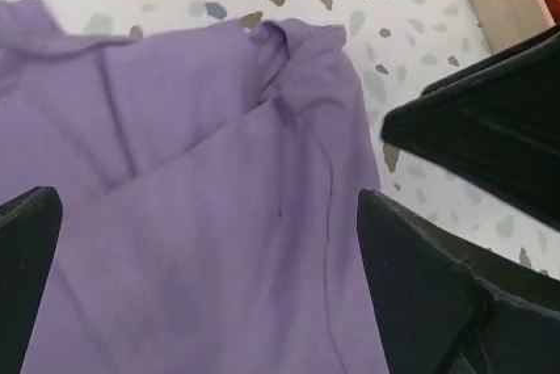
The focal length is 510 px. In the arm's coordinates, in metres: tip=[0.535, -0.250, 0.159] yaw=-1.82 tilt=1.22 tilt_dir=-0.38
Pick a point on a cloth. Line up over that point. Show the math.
Cloth: at (205, 154)
Spot straight below the gripper: (128, 247)
Gap right in the picture ≈ 0.035 m
Gap up in the picture ≈ 0.049 m
Picture right, in the arm's axes = (cos(yaw), sin(yaw)) = (cos(-1.82), sin(-1.82)) = (-0.247, -0.969)
Picture up, in the arm's axes = (-sin(yaw), cos(yaw)) = (0.969, -0.247)
Move = gap right × picture right + gap up × picture up = 0.035 × (-0.247, -0.969) + 0.049 × (0.969, -0.247) = (0.039, -0.046) m
Target = tip + move = (0.535, -0.250) + (0.039, -0.046) = (0.574, -0.296) m
Length of the move = √(0.039² + (-0.046)²) = 0.060 m
Already lined up (within 0.02 m)? 0.060 ≥ 0.02, so no
